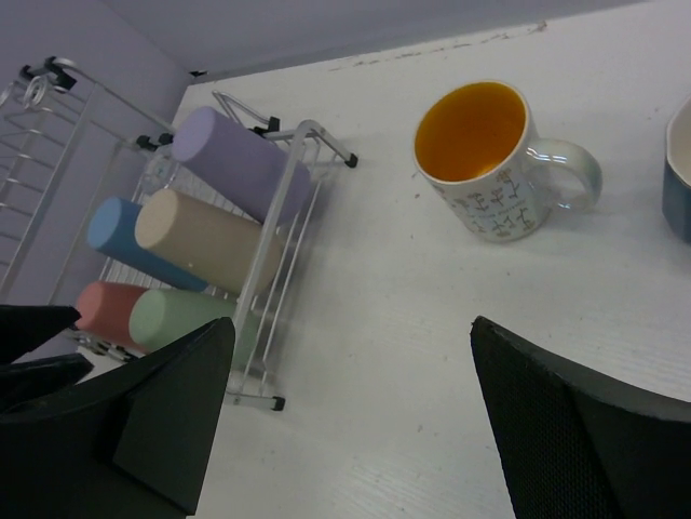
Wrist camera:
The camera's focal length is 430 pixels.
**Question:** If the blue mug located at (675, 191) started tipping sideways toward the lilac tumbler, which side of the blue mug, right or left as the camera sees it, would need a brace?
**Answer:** Left.

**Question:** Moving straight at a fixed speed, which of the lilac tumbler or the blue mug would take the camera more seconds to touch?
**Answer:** The lilac tumbler.

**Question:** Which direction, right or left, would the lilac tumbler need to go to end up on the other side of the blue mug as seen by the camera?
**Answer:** Right.

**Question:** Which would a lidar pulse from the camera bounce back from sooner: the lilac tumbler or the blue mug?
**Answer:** The blue mug.

